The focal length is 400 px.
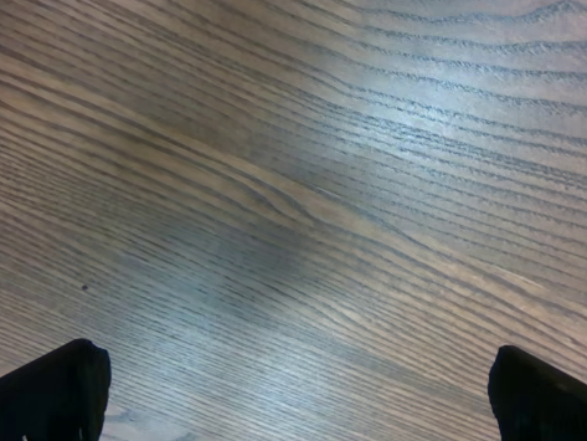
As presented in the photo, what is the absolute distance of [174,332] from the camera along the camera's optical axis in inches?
8.63

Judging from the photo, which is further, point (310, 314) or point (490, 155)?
point (310, 314)

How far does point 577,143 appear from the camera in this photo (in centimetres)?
19.0

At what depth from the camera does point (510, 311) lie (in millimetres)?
214

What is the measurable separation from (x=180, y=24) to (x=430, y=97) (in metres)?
0.117

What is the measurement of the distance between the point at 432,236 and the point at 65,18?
0.199m

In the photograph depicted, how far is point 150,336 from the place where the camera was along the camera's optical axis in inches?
8.66

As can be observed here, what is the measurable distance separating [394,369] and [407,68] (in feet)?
0.518

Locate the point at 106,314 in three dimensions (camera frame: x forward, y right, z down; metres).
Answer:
(0.217, -0.101, 0.051)

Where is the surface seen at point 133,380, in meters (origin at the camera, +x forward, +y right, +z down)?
(0.228, -0.091, 0.091)

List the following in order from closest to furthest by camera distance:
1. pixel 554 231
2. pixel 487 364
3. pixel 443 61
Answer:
pixel 443 61 → pixel 554 231 → pixel 487 364

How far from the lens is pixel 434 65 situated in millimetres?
182

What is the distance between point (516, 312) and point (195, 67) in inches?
8.07

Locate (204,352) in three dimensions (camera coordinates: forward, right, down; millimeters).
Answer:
(222, -49, 73)

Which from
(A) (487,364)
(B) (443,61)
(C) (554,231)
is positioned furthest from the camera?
(A) (487,364)

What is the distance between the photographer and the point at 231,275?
21.0 cm

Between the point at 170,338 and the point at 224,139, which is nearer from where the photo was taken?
the point at 224,139

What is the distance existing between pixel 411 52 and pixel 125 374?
8.83 inches

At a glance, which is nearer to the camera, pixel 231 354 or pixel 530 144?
pixel 530 144

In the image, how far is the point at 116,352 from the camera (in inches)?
8.78

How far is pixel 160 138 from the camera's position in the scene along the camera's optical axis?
19.2 cm

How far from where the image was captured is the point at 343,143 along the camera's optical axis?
0.191 meters

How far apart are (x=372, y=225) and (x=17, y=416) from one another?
16.2cm
